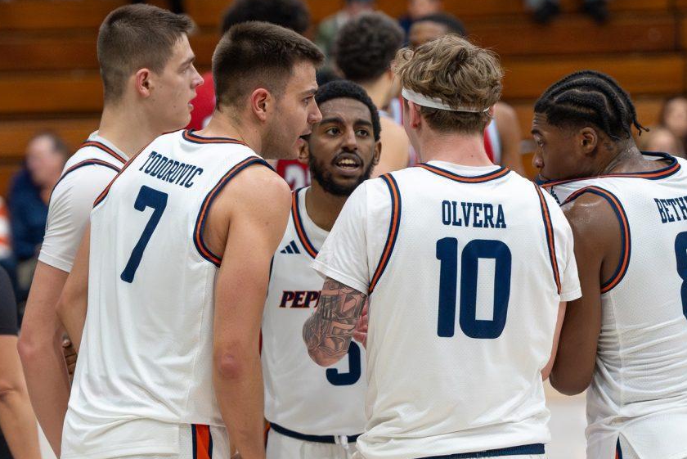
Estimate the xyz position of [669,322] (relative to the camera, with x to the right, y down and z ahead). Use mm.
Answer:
(837, 240, 5323)

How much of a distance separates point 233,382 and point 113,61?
4.63ft

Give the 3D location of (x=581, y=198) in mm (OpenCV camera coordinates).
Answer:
(609, -80, 5313)

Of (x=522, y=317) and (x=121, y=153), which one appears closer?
(x=522, y=317)

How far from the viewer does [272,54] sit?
5284mm

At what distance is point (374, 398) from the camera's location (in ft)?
16.5

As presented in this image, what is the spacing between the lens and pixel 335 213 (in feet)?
20.1

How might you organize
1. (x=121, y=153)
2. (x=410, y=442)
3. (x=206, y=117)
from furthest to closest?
(x=206, y=117), (x=121, y=153), (x=410, y=442)

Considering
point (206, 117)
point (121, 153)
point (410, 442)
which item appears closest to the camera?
point (410, 442)

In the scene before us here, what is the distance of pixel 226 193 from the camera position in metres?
4.88

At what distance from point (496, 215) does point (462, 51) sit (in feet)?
1.39

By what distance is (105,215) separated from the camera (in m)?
5.12

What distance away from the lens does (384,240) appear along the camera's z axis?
479 cm

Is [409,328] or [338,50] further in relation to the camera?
[338,50]

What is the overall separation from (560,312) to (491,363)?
0.43 metres

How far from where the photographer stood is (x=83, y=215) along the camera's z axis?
564 cm

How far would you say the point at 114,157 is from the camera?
5.86 metres

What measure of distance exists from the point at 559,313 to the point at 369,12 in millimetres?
3822

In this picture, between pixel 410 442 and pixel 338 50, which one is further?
pixel 338 50

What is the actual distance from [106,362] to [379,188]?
2.60 ft

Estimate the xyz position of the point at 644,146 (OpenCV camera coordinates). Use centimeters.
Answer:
(243, -67, 1677)

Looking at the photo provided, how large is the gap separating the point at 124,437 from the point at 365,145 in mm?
1705

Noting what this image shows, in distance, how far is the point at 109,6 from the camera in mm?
22406
